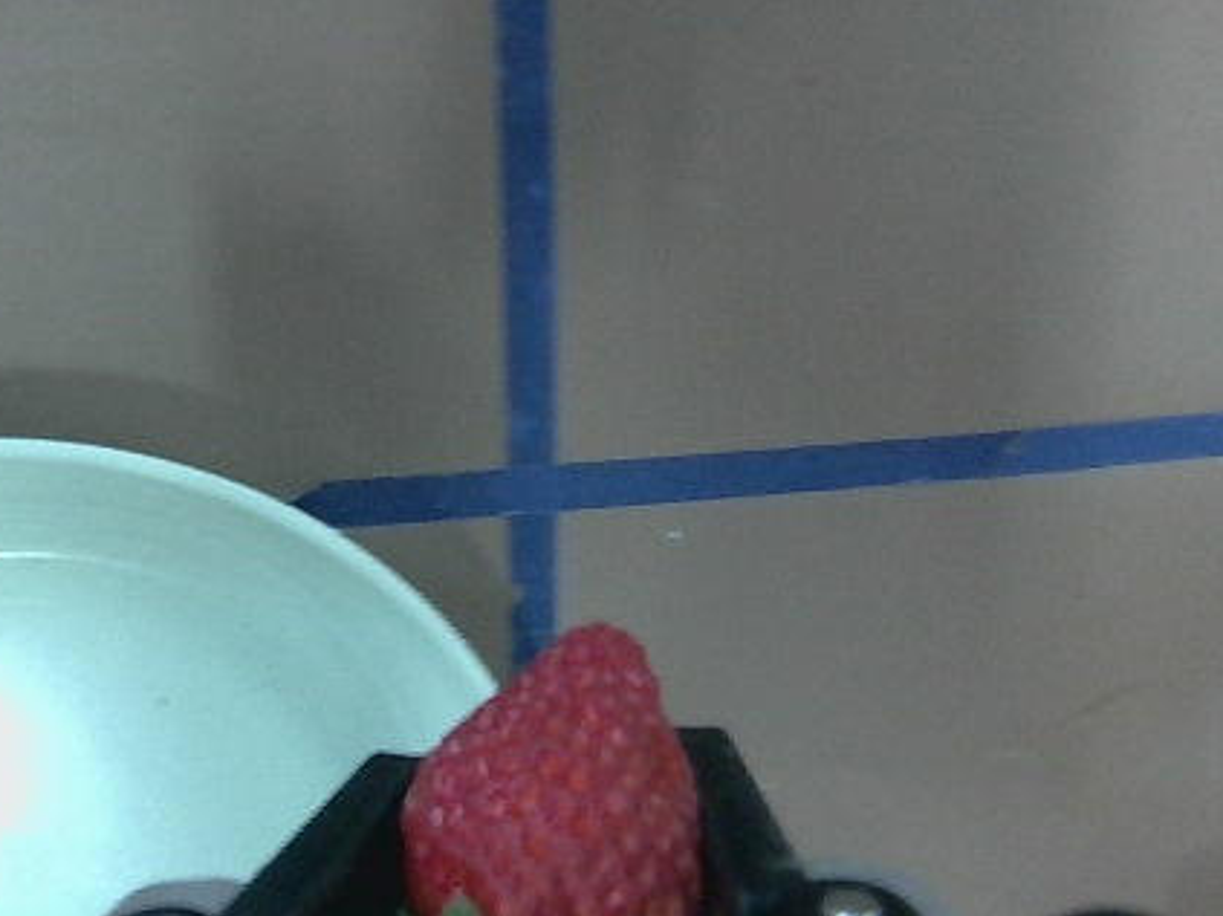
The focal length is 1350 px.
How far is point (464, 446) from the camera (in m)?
0.253
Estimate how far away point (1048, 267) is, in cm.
26.1
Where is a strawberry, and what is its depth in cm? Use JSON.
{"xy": [550, 819], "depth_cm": 13.1}
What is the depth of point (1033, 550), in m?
0.283
